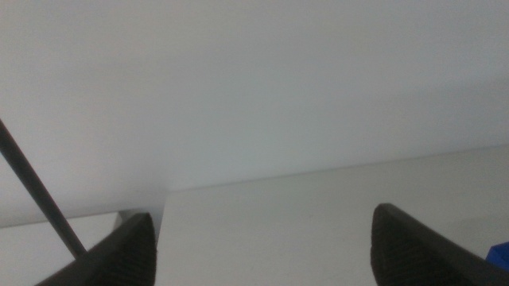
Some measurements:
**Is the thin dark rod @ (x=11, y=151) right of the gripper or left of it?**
left

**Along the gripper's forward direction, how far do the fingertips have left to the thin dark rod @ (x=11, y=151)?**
24 cm

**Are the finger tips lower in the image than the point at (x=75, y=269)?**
no

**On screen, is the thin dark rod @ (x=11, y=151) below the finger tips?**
no

